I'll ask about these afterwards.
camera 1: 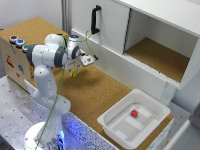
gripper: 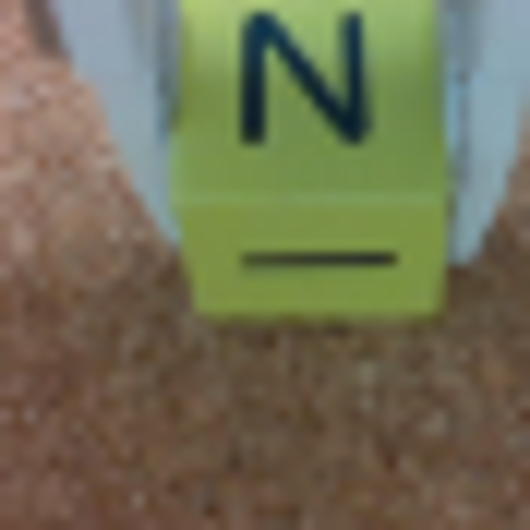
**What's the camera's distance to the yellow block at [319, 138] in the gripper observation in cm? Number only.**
16.1

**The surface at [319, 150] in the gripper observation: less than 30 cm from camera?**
yep

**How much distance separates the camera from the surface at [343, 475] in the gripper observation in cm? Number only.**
17.2

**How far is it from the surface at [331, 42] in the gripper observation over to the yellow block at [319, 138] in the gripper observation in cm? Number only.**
1.4

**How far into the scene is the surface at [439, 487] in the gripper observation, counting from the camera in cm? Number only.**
16.9

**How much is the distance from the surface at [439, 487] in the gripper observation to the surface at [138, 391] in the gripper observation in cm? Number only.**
4.4

